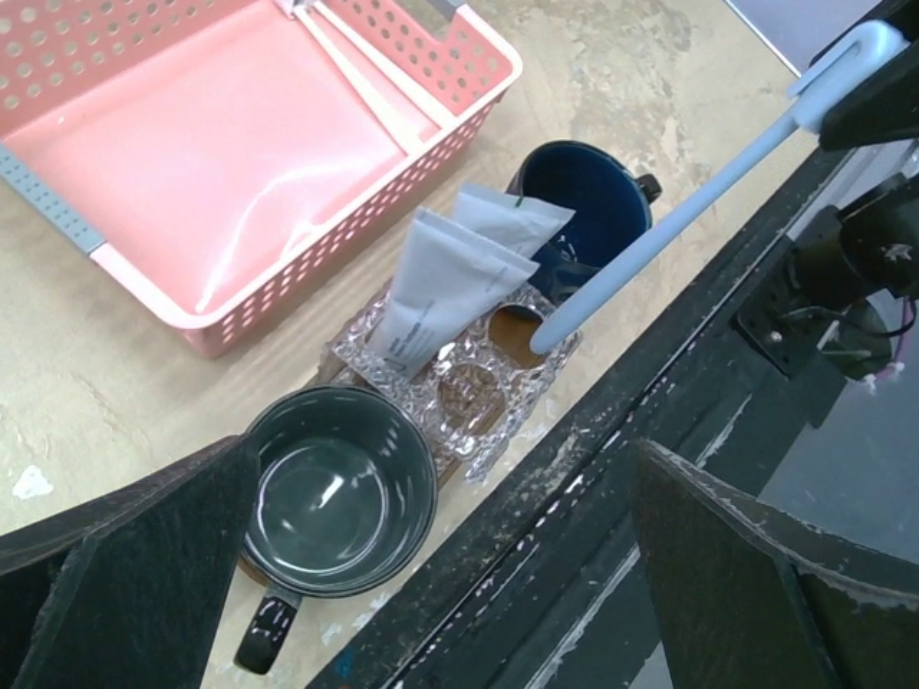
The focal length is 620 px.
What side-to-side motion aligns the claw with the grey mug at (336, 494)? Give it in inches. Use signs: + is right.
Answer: -2.6
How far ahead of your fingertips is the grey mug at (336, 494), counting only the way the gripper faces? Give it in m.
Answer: 0.087
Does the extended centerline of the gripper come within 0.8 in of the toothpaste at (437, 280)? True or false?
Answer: false
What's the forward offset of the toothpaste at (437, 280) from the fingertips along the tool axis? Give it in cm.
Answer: 10.3
